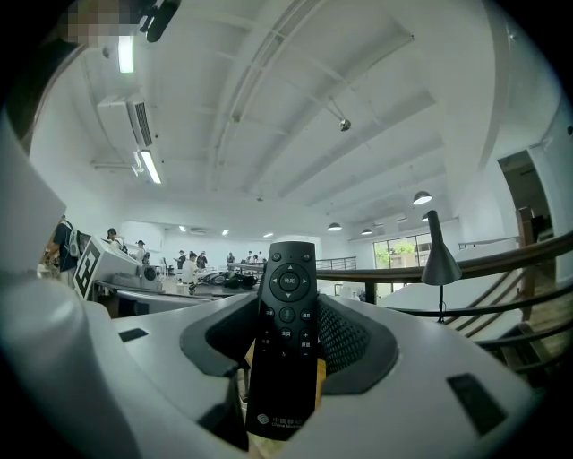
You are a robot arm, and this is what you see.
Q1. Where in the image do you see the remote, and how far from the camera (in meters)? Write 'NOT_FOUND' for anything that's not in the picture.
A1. (288, 313), 0.10 m

